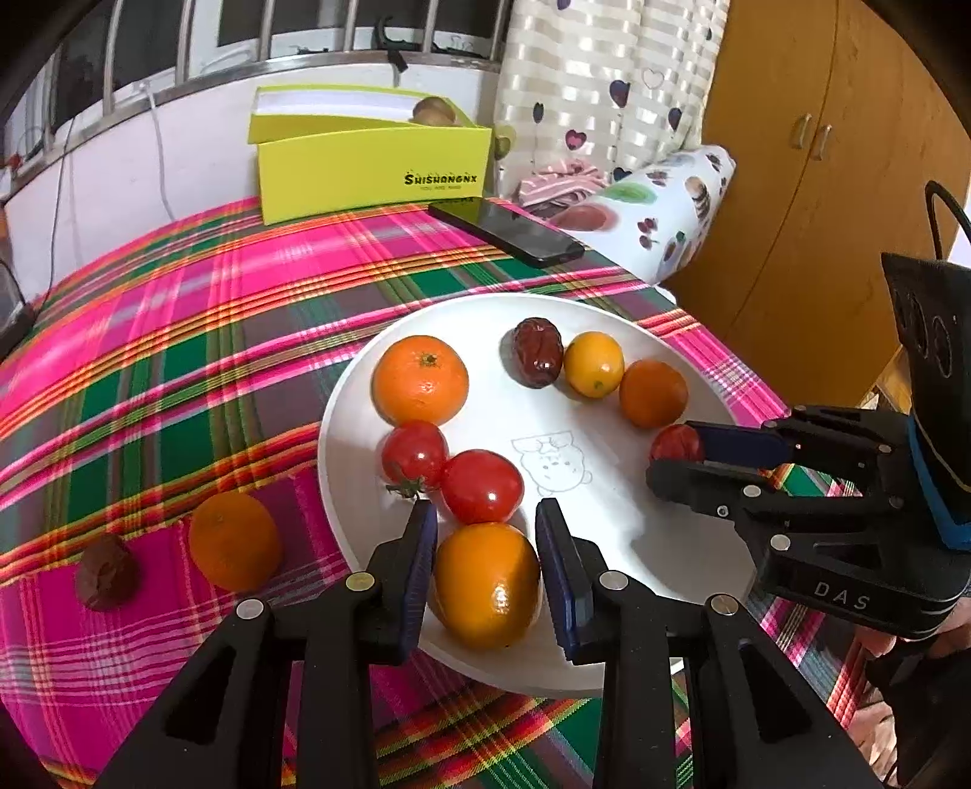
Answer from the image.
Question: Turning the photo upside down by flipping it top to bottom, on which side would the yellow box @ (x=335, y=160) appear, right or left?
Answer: left

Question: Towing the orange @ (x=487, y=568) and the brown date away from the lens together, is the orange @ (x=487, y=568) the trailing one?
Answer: yes

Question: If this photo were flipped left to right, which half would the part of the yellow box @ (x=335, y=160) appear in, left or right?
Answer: right

